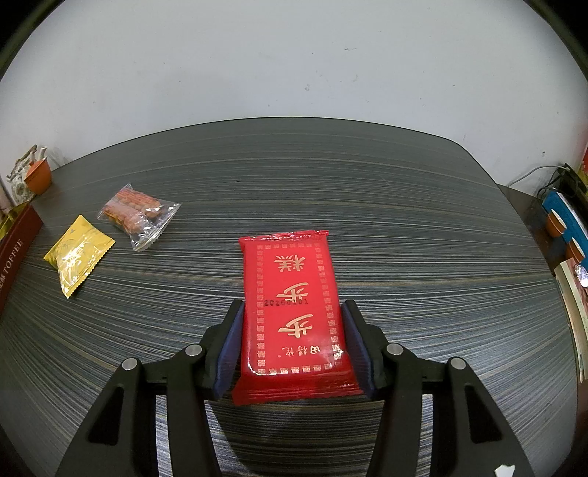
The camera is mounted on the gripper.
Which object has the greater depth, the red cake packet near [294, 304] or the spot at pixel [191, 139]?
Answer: the spot at pixel [191, 139]
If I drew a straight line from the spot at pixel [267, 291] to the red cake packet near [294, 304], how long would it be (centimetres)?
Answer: about 1.5 centimetres
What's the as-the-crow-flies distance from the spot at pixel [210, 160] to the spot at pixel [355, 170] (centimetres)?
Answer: about 16.6 centimetres
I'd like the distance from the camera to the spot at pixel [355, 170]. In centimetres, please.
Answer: about 22.3 centimetres
